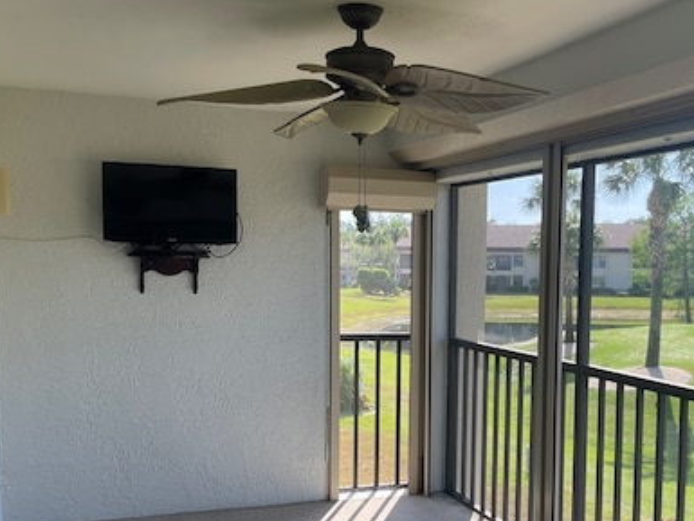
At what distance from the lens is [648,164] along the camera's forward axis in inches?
117

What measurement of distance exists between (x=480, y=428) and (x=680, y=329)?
1725 millimetres

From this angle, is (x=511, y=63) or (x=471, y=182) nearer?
(x=511, y=63)

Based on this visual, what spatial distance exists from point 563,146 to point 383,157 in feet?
4.79

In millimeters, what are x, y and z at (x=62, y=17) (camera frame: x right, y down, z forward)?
(-952, -813, 2790)

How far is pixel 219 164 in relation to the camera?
4.27 m

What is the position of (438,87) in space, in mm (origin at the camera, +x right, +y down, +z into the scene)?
(265, -489, 2238)

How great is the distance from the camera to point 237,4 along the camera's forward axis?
2557 mm

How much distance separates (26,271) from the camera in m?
4.02

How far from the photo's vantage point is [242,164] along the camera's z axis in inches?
170

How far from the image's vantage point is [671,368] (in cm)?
284

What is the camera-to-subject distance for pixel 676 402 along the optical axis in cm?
287

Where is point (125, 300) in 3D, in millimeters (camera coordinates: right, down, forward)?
(-1148, 214, 4149)

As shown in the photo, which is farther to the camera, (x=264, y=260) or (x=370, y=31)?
(x=264, y=260)

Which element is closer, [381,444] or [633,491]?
[633,491]

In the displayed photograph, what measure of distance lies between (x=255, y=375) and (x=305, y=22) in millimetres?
2200

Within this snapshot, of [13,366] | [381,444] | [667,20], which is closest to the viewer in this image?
[667,20]

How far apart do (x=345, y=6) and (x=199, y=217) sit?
1.89 m

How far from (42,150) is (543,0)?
2653 millimetres

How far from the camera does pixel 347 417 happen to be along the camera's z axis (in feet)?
14.8

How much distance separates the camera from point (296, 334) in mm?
4389

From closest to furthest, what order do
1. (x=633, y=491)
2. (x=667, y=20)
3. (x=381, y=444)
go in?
1. (x=667, y=20)
2. (x=633, y=491)
3. (x=381, y=444)

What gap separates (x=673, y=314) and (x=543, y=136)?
3.11 ft
